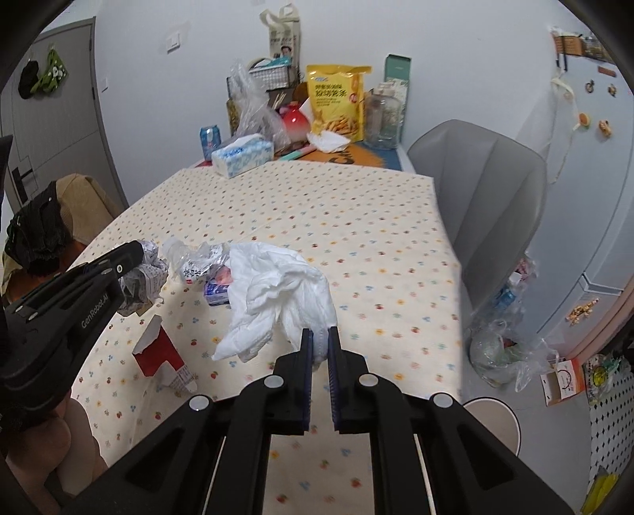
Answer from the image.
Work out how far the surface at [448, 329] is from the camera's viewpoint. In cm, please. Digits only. 22.7
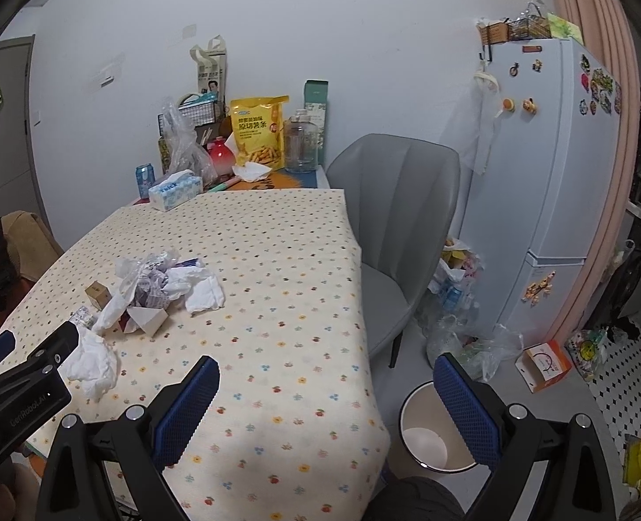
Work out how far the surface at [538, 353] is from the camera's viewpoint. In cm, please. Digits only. 94.1
